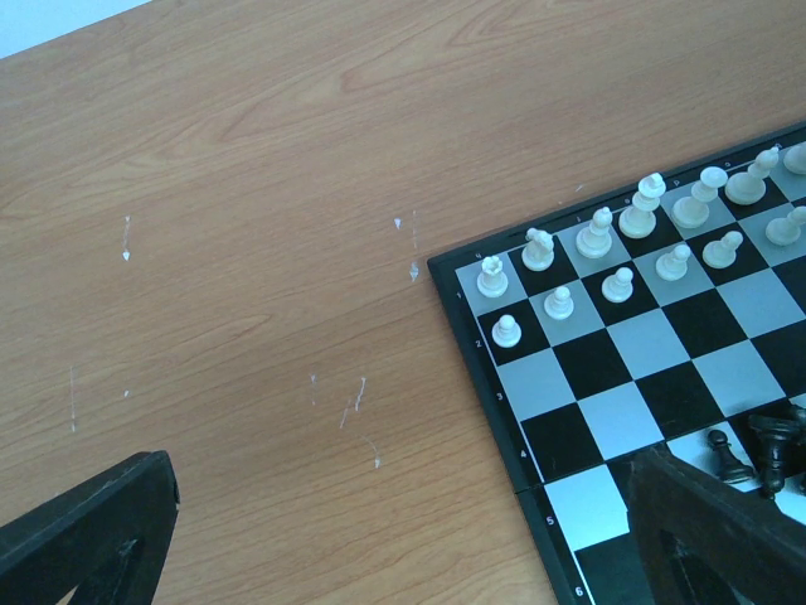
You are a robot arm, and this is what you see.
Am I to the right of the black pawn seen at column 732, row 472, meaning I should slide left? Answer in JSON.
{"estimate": false}
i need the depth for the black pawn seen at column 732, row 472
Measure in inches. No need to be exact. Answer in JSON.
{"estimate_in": 9}
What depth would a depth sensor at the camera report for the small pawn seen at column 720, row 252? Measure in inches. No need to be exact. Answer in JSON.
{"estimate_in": 10}
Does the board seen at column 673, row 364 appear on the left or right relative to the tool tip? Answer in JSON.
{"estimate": "right"}
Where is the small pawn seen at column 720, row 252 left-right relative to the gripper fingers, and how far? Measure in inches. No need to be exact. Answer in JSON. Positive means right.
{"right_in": 7}
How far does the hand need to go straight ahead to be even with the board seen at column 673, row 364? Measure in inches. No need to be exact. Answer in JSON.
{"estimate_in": 6}
